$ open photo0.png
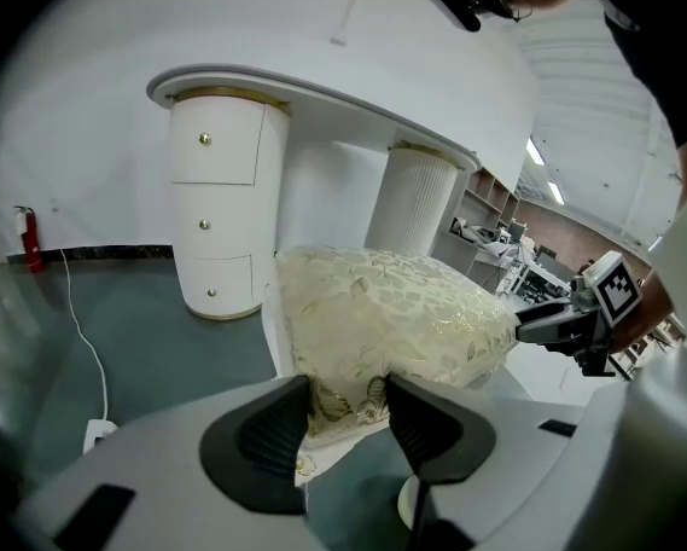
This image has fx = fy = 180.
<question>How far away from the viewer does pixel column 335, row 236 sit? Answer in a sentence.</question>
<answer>Pixel column 335, row 236 sits about 108.1 centimetres away.</answer>
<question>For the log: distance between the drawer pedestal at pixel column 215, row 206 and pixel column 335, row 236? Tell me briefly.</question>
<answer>Roughly 72.0 centimetres in a straight line.</answer>
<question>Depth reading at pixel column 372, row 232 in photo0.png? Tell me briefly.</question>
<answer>Estimated at 74.9 centimetres.</answer>
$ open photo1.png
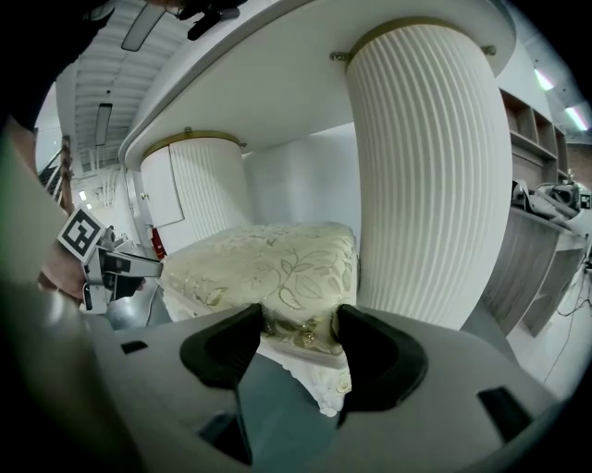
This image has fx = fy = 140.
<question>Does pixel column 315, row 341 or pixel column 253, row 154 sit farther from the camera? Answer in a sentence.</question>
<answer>Pixel column 253, row 154 is the more distant one.</answer>
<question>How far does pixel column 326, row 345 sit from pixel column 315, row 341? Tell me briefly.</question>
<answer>Just about 0.8 centimetres.</answer>
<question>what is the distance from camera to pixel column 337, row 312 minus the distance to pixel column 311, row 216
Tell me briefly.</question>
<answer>Just about -65.1 centimetres.</answer>
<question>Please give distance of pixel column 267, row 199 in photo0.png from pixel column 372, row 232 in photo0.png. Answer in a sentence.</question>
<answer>It comes to 42.3 centimetres.</answer>
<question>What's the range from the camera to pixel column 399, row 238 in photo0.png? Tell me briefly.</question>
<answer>67.9 centimetres.</answer>
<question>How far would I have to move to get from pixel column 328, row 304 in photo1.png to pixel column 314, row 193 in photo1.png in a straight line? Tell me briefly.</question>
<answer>Looks like 64.7 centimetres.</answer>
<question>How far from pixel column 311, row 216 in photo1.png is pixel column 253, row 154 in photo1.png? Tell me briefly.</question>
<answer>Roughly 44.5 centimetres in a straight line.</answer>
